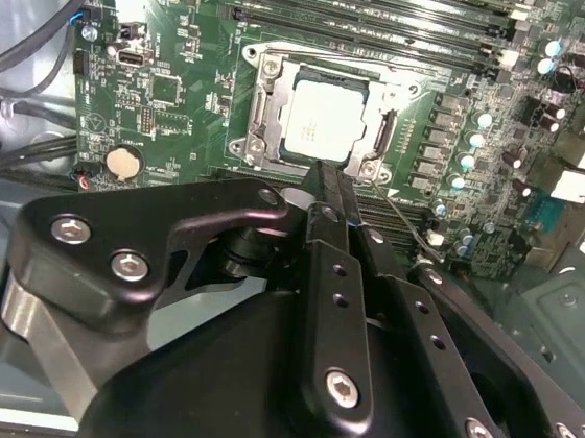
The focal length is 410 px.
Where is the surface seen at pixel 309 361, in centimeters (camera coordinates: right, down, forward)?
(0.3, 2.3, 6.6)

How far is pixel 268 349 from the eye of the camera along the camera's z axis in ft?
0.241

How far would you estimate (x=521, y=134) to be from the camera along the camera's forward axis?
0.249 metres

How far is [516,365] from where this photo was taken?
0.093m

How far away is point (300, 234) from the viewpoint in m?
0.115

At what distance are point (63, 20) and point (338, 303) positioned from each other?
0.194 meters

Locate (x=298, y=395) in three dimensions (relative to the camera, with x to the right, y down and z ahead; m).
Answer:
(0.001, 0.026, 0.062)

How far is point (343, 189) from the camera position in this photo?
151mm

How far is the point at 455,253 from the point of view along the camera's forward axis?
11.51 inches

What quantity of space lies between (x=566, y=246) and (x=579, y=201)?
3.1 cm

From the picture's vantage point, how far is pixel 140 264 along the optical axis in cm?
7.2

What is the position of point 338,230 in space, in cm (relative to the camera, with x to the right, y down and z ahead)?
(1.3, 0.3, 11.5)

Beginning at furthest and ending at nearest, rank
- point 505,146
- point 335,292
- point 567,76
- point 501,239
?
point 501,239, point 505,146, point 567,76, point 335,292

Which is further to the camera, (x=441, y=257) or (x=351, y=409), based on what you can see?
(x=441, y=257)

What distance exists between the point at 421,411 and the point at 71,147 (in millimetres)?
267

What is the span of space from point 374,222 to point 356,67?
0.102m

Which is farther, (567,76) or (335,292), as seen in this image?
(567,76)

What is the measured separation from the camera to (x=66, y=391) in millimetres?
67

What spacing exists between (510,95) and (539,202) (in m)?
0.077

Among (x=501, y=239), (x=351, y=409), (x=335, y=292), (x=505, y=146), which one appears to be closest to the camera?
(x=351, y=409)

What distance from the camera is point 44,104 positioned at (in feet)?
0.847

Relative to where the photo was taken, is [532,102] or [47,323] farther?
[532,102]

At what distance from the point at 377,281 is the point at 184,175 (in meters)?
0.189
